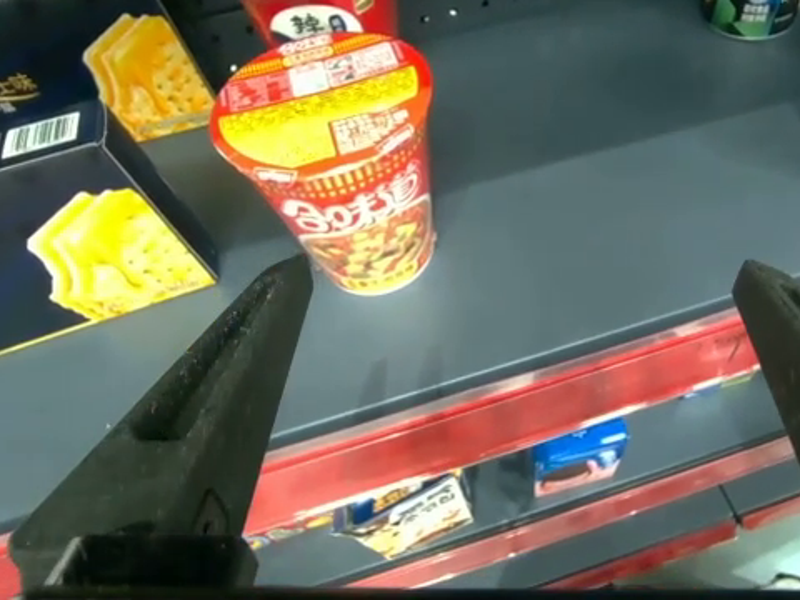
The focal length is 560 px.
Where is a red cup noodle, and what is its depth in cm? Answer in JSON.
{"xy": [339, 159], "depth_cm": 20.8}
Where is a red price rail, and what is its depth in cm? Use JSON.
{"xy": [615, 392], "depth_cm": 28.9}
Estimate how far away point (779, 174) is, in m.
0.331
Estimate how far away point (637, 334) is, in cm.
28.1
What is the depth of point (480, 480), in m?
0.638
